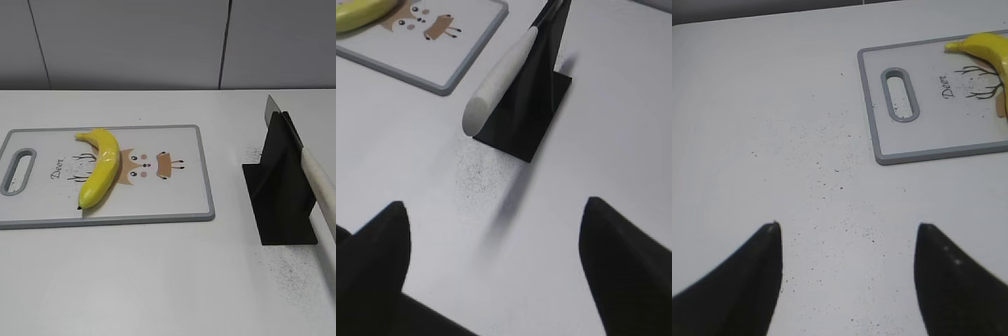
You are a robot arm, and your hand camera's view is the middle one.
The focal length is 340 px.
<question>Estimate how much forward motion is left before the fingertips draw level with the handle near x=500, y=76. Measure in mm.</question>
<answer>Along the gripper's pointing direction, the handle near x=500, y=76 lies ahead of the fingertips by 175 mm.</answer>
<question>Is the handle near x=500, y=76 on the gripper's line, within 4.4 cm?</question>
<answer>yes</answer>
